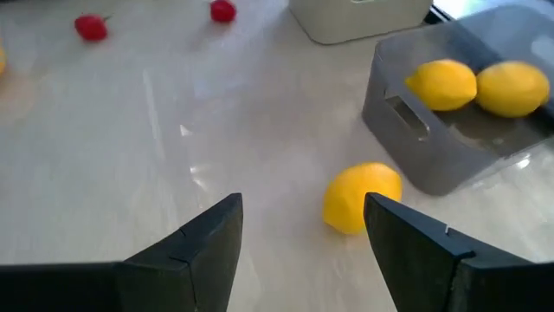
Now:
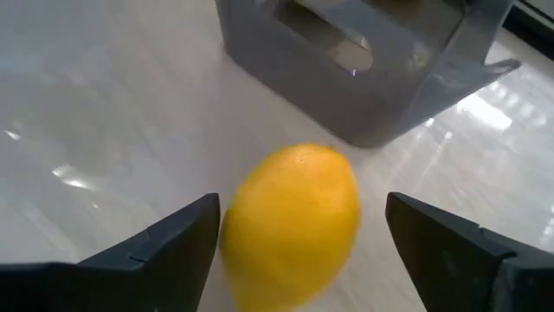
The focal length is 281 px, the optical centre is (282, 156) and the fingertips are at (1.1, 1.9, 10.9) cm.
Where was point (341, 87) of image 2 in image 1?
[414, 148]
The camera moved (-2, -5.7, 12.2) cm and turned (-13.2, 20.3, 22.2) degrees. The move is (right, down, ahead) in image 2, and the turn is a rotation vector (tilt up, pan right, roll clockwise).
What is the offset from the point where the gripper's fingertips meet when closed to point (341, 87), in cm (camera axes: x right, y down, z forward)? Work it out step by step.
In image 1: (414, 148)
Lens distortion: small
Corrected for the turn = (414, 148) rotated by (13.2, -20.3, -22.2) degrees = (287, 57)
Shift in x = 287 - 341 = -54 px
Pixels from centre = 287 - 282 = 5 px
Depth = (focal length × move right - pixels from centre × move ahead) / shift = (281 × (-2) - 5 × 12.2) / (-54) = (-562 - 61) / (-54) = -623 / (-54) = 11.5 cm
Right of the camera = (x - centre x) × depth / focal length = (341 - 282) × 11.5 / 281 = 2.4 cm
Down from the camera = (y - centre y) × depth / focal length = (87 - 156) × 11.5 / 281 = -2.8 cm
Offset = (right, down, depth) - fingertips = (2.4, -2.8, 11.5) - (1.1, 1.9, 10.9) = (1.3, -4.7, 0.6) cm
If I closed now, would that point be between the fingertips? no
